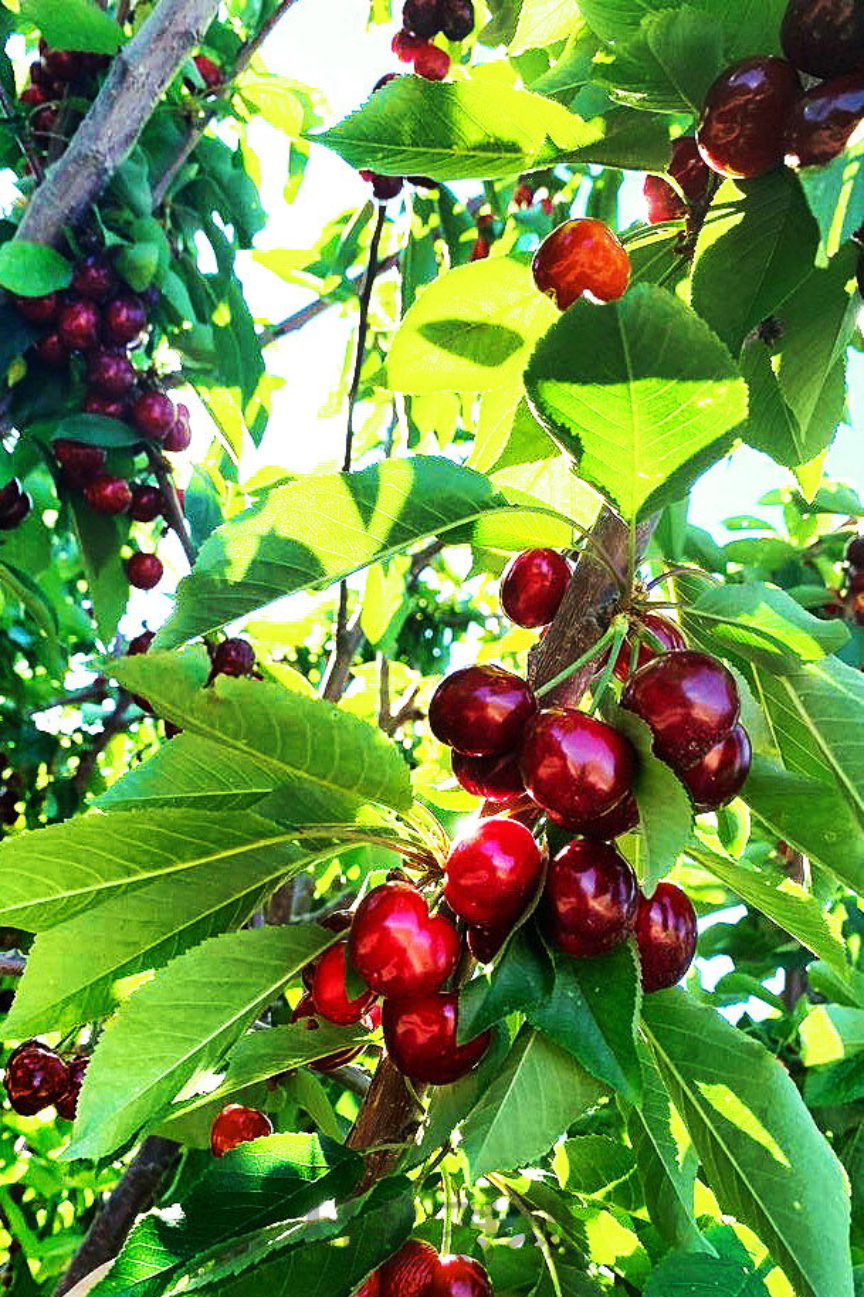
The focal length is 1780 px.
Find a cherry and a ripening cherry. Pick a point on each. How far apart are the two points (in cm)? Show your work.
Cherry: pixel (748, 117), depth ≈ 38.8 cm
Ripening cherry: pixel (582, 263), depth ≈ 40.8 cm
Difference in the image plane ≈ 4.4 cm
Depth difference = 40.8 - 38.8 = 2.0 cm
Straight-line distance = sqrt(difference in the image plane^2 + depth difference^2) = sqrt(4.4^2 + 2.0^2) = 4.8 cm
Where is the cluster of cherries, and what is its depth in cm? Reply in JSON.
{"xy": [109, 392], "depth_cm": 82.2}
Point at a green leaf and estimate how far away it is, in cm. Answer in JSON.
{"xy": [344, 534], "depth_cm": 37.1}
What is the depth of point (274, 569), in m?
0.367
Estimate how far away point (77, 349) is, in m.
0.818
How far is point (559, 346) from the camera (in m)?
0.348
